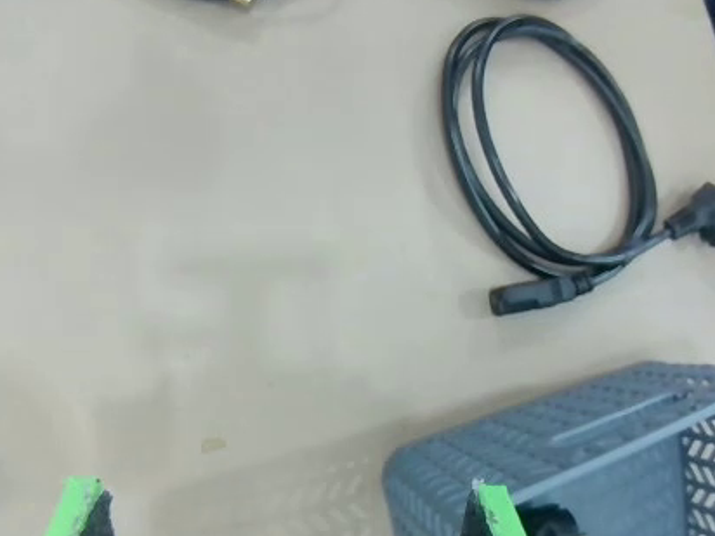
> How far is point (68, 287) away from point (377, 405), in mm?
170 millimetres
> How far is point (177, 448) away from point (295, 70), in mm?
206 millimetres
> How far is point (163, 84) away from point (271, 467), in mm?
206 millimetres
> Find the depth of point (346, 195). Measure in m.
0.329 metres
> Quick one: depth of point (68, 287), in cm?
29.2 centimetres
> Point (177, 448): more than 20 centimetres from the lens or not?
Yes
